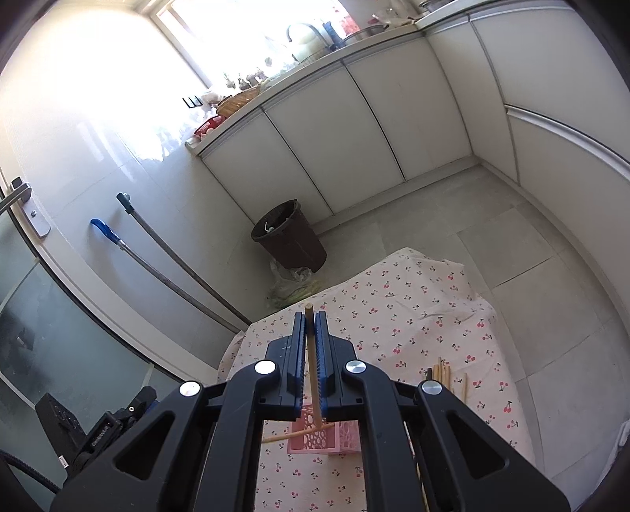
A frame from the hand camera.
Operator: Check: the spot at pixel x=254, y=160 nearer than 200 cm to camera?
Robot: yes
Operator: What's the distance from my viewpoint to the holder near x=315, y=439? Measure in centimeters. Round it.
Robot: 27
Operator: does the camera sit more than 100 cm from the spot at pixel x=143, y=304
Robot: no
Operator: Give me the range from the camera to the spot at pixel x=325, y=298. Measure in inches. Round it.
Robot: 22
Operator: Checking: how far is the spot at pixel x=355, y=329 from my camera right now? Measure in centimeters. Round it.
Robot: 45
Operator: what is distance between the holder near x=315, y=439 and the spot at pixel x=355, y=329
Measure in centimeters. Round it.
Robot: 23
